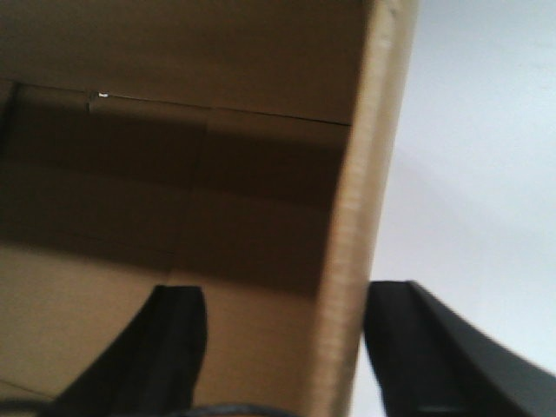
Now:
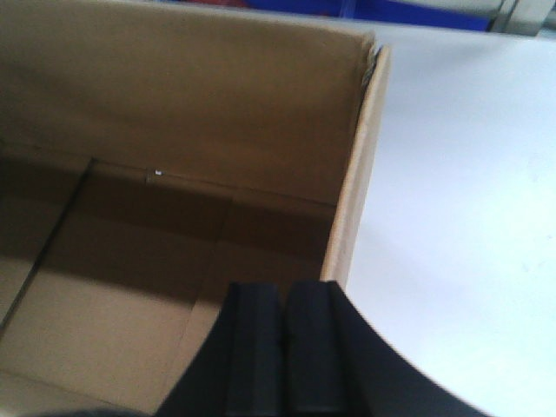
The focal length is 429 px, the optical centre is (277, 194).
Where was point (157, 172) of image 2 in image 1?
[101, 94]
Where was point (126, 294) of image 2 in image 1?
[82, 265]
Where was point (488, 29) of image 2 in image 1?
out of view
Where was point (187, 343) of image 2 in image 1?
hidden
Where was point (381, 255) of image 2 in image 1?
[417, 189]
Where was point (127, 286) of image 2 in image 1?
[81, 255]
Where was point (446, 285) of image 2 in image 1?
[510, 225]
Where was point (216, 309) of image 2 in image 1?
[198, 281]
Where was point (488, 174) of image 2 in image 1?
out of view
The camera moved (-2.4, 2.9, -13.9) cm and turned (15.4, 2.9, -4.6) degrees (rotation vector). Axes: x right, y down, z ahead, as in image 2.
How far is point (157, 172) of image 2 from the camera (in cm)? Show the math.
Same point in image 1: (101, 94)
Lens distortion: small
Without the rotation = (101, 94) rotated by (-15.4, -2.9, 4.6) degrees = (85, 196)
Parallax in x = 85 - 157 = -72 px
Pixels from centre = 85 - 277 = -192 px
Depth = (focal length × move right - pixels from centre × move ahead) / parallax = (429 × (-2.4) - (-192) × (-13.9)) / (-72) = (-1029.6 - 2668.8) / (-72) = -3698.4 / (-72) = 51.4 cm
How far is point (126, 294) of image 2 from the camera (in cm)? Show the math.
Same point in image 1: (82, 265)
Lens distortion: small
Without the rotation = (82, 265) rotated by (-15.4, -2.9, 4.6) degrees = (27, 376)
Parallax in x = 27 - 126 = -99 px
Pixels from centre = 27 - 277 = -250 px
Depth = (focal length × move right - pixels from centre × move ahead) / parallax = (429 × (-2.4) - (-250) × (-13.9)) / (-99) = (-1029.6 - 3475) / (-99) = -4504.6 / (-99) = 45.5 cm
